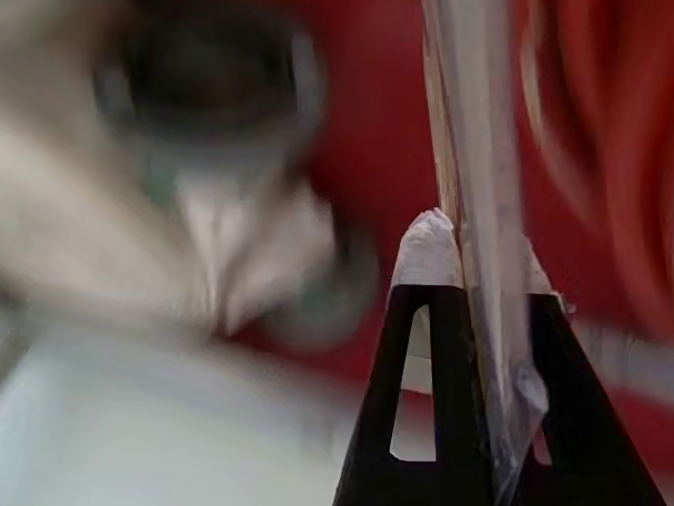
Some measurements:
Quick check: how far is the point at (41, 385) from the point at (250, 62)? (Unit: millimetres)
About 308 mm apart.
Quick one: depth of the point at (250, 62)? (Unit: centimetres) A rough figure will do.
The depth is 36 cm.
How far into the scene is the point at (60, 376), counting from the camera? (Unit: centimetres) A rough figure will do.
Estimated at 54 cm.
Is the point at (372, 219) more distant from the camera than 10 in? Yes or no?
Yes.
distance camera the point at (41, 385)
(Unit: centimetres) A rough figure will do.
About 54 cm from the camera.
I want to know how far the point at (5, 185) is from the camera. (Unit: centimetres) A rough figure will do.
The point at (5, 185) sits about 36 cm away.
